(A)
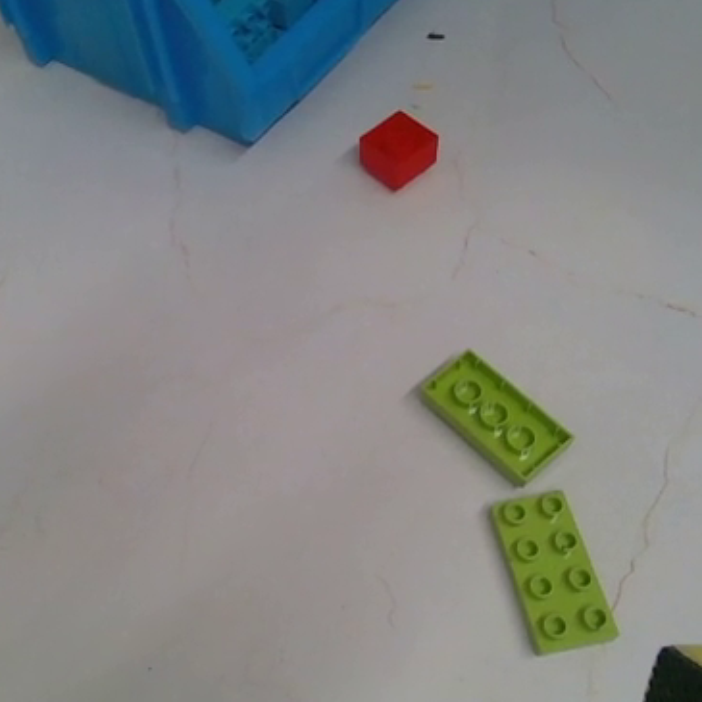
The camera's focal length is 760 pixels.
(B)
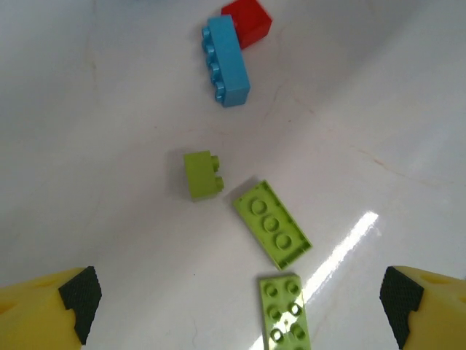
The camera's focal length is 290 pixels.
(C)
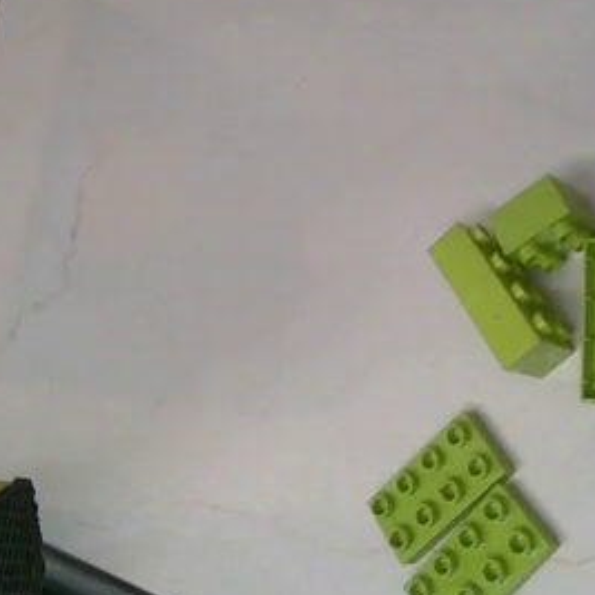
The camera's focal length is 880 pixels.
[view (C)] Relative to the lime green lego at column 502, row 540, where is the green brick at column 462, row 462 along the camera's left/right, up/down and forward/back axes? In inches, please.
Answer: left 0.5in, up 1.0in, forward 0.8in
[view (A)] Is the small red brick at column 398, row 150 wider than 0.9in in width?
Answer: yes
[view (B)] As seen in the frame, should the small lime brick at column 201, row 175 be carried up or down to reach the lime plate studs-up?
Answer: down
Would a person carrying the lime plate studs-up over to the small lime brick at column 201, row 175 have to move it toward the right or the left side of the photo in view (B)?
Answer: left
